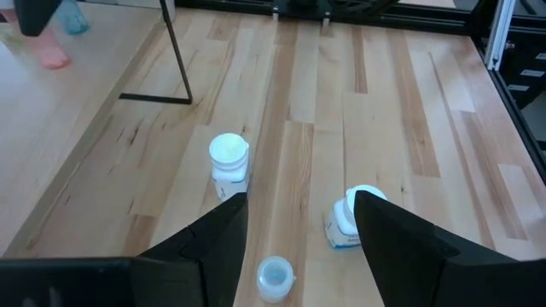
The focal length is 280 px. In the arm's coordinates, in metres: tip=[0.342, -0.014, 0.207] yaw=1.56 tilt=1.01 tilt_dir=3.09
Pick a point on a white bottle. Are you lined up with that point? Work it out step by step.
White bottle: pixel (228, 148)
Going straight down, the gripper lands at: (277, 291)
Error right in the image ≈ -0.052 m
Error up in the image ≈ 0.128 m
Image right, in the arm's axes = (cos(yaw), sin(yaw)) = (cos(1.56), sin(1.56)) = (0.011, 1.000)
Image up, in the arm's axes = (-sin(yaw), cos(yaw)) = (-1.000, 0.011)
Move = error right · image right + error up · image up = -0.052 · (0.011, 1.000) + 0.128 · (-1.000, 0.011) = (-0.129, -0.051) m
New position = tip + move = (0.342, -0.014) + (-0.129, -0.051) = (0.213, -0.065) m
Length of the move = √((-0.129)² + (-0.051)²) = 0.139 m
Lined up (within 0.02 m)? 0.139 ≥ 0.02, so no
